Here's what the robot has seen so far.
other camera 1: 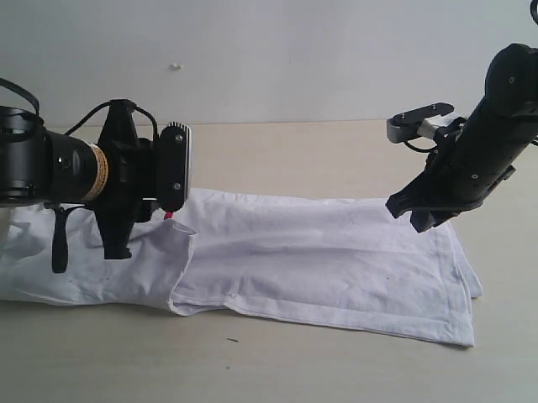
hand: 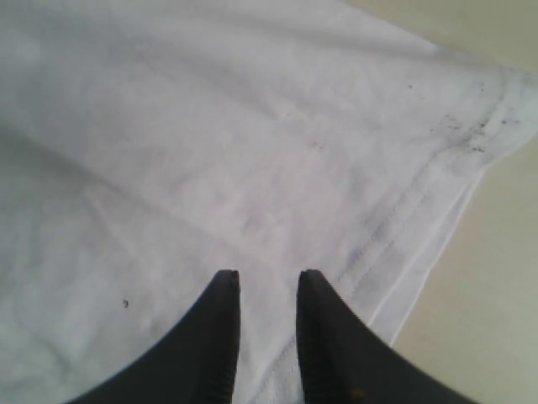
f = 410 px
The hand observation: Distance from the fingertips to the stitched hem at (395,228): 3in.
